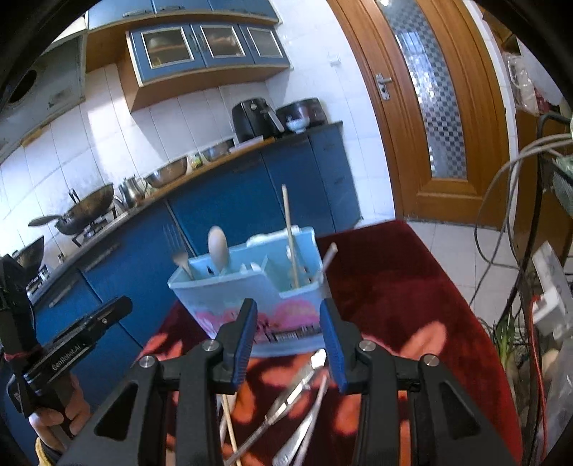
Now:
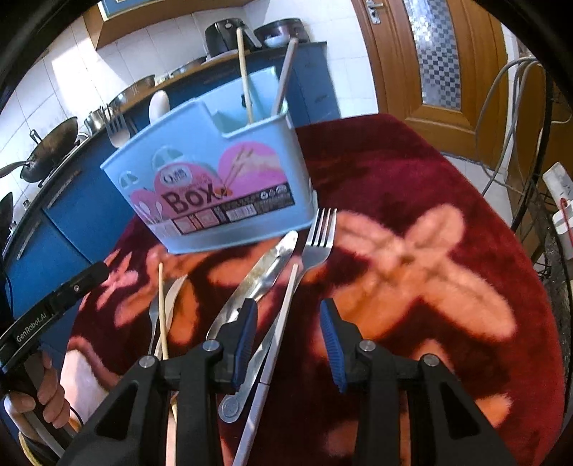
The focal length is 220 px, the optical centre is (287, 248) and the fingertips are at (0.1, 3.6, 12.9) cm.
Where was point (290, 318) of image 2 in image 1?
[321, 410]
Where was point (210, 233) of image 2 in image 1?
[261, 346]
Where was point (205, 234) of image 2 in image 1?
[257, 346]
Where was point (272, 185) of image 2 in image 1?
[310, 323]
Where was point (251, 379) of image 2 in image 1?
[296, 445]
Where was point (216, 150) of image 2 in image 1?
[274, 303]
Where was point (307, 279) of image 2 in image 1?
[333, 386]
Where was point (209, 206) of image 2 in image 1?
[264, 332]
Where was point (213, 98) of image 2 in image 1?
[264, 247]
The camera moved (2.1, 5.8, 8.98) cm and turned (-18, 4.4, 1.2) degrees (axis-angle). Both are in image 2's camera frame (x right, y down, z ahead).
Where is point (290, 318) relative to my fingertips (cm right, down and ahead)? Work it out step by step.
In image 1: (321, 410)
Lens distortion: too large to triangulate
Depth by eye ~ 14.3 cm
Right of the camera ~ 0.2 cm
Down from the camera ~ 4.7 cm
Offset = (right, down, depth) - fingertips = (0.2, 4.7, 14.3) - (0.1, 3.6, 12.9) = (0.1, 1.1, 1.4) cm
Between the fingers? maybe
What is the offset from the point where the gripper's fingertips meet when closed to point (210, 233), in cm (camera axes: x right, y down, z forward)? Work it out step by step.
In image 1: (261, 346)
Lens distortion: too large to triangulate
Depth by eye ~ 21.0 cm
Right of the camera ~ -7.7 cm
Down from the camera ~ -1.5 cm
Offset = (right, down, depth) - fingertips = (-7.7, -1.5, 21.0) - (0.1, 3.6, 12.9) = (-7.8, -5.1, 8.1) cm
Between the fingers? no
